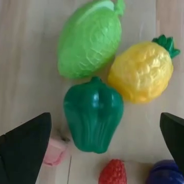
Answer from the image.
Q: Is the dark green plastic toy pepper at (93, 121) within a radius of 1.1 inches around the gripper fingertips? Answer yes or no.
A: Yes
